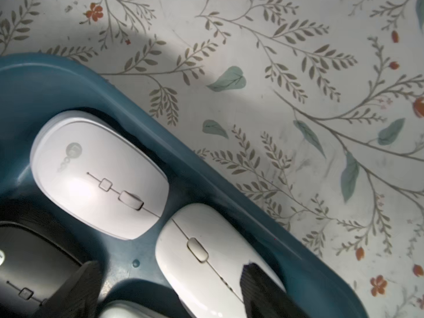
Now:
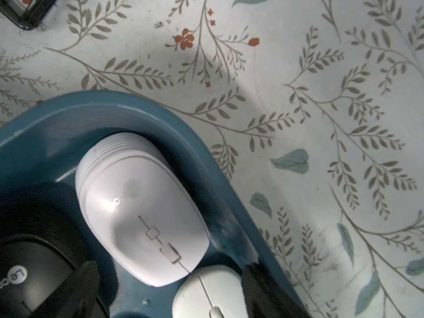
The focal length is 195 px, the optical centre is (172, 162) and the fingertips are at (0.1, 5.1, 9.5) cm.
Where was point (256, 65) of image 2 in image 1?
[165, 9]
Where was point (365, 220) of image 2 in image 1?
[318, 109]
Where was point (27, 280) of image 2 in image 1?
[6, 260]
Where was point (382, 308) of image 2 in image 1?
[369, 186]
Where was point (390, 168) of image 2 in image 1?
[324, 53]
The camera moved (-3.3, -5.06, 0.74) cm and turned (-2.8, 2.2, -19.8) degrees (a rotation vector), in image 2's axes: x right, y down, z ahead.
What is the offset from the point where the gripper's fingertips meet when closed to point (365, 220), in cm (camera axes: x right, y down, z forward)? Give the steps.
In image 1: (318, 109)
Lens distortion: small, but non-square pixels can throw off triangulation
Estimated depth ≈ 15.9 cm
Right of the camera ≈ 15.8 cm
Down from the camera ≈ 4.4 cm
Offset = (right, down, depth) − fingertips = (15.8, 4.4, 15.9) − (0.1, 5.1, 9.5) = (15.7, -0.7, 6.4) cm
Between the fingers? no
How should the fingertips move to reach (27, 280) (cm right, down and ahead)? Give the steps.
In image 1: (6, 260)
Lens distortion: small
With the camera's turn undone = (6, 260) rotated by (2.8, -2.2, 19.8) degrees = (-27, 188)
Disparity in y = 188 − 280 = -92 px
Pixels from centre = 188 − 162 = 26 px
Depth = (focal length × move down − pixels from centre × move ahead) / disparity = (195 × (-5.06) − 26 × 0.74) / (-92) = (-986.7 − 19.24) / (-92) = -1005.94 / (-92) = 10.9 cm
Right of the camera ≈ -8.1 cm
Down from the camera ≈ 6.1 cm
Offset = (right, down, depth) − fingertips = (-8.1, 6.1, 10.9) − (0.1, 5.1, 9.5) = (-8.2, 1.0, 1.4) cm
Between the fingers? no
